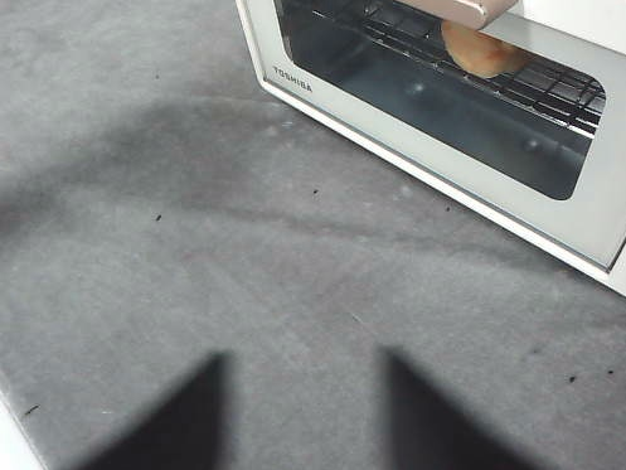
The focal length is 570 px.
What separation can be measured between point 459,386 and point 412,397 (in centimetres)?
25.8

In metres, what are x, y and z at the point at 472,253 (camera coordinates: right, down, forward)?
(0.108, 0.013, 0.387)

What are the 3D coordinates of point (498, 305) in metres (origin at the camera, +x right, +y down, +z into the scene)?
(0.117, 0.045, 0.363)

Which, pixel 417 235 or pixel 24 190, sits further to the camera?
pixel 24 190

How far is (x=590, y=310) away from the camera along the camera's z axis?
354 mm

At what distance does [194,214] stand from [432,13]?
0.824 feet

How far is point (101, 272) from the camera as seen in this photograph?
419mm

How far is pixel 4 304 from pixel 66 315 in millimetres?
53

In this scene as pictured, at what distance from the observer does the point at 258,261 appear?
0.407 m

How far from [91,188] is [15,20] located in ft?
0.978

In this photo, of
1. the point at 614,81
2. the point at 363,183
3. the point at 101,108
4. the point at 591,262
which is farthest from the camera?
the point at 101,108

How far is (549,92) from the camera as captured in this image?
1.305ft

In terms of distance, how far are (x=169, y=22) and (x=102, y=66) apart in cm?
8.5

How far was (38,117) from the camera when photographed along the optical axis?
1.744ft

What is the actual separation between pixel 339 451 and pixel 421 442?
0.849 ft

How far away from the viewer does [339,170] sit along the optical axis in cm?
44.5

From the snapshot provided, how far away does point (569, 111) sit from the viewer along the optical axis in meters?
0.395

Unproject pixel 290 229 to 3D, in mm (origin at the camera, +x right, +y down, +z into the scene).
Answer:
(-17, -4, 419)

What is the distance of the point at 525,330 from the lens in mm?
352

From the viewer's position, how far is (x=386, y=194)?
1.397 feet

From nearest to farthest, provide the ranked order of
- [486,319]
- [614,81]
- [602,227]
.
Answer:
1. [614,81]
2. [602,227]
3. [486,319]

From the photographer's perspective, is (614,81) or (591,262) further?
(591,262)

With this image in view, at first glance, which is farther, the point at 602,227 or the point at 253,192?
the point at 253,192
